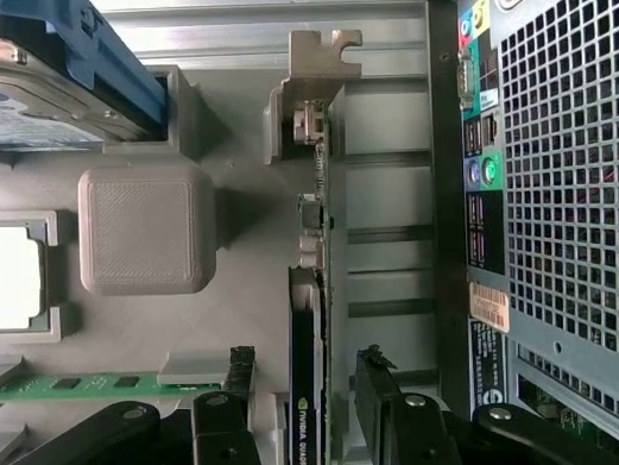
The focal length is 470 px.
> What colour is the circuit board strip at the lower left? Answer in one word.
Green
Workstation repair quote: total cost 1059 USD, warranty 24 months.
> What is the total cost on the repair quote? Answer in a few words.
1059 USD
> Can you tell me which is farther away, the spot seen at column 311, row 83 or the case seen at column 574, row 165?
The case
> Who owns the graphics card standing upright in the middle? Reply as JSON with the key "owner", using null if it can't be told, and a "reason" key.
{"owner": null, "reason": "The photo does not show who owns the card."}
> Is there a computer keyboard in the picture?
No, there is no keyboard in view.
